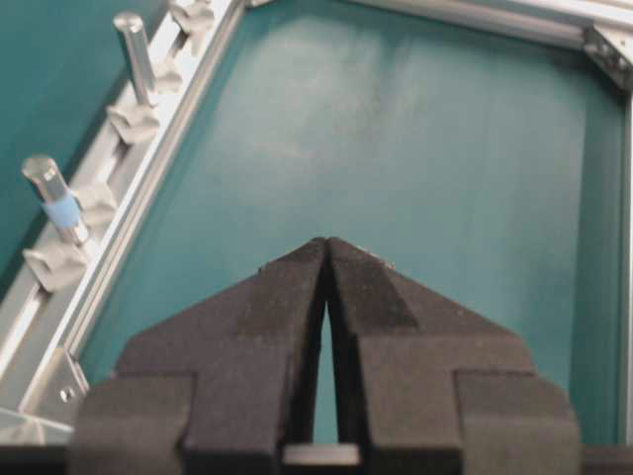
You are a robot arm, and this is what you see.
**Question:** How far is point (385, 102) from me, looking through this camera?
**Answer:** 362 mm.

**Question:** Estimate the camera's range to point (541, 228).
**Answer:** 325 mm.

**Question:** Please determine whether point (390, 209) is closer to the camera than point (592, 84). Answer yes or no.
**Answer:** Yes.

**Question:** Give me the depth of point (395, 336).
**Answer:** 81 mm.

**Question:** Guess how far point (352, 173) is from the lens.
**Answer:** 336 mm.

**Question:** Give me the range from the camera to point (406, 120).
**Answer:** 356 mm.

